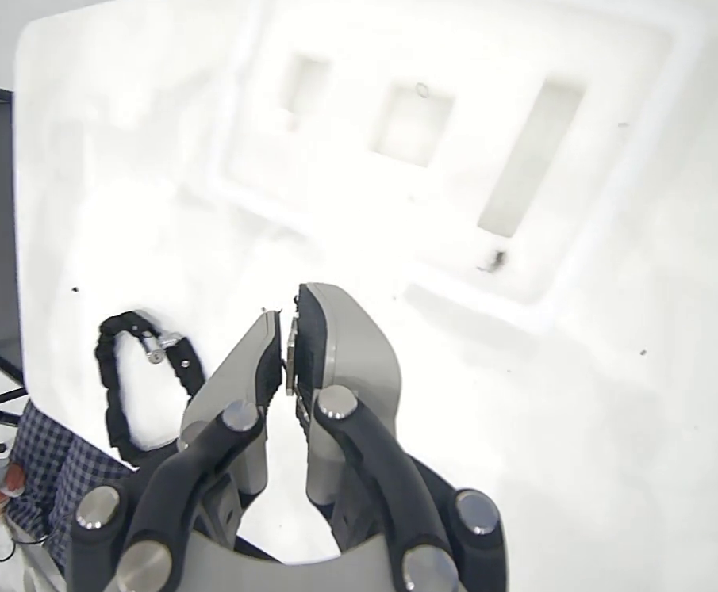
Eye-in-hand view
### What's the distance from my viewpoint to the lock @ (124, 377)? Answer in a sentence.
Along the camera's viewing axis, the lock @ (124, 377) is 47.1 centimetres out.

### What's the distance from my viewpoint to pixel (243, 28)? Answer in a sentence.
Along the camera's viewing axis, pixel (243, 28) is 30.8 centimetres out.

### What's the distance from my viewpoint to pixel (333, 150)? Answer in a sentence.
Along the camera's viewing axis, pixel (333, 150) is 30.5 centimetres out.

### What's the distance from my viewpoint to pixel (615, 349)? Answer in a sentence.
Along the camera's viewing axis, pixel (615, 349) is 28.7 centimetres out.

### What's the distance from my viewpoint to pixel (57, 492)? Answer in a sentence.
Along the camera's viewing axis, pixel (57, 492) is 67.2 centimetres out.

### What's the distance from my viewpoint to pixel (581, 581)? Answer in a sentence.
Along the camera's viewing axis, pixel (581, 581) is 31.2 centimetres out.

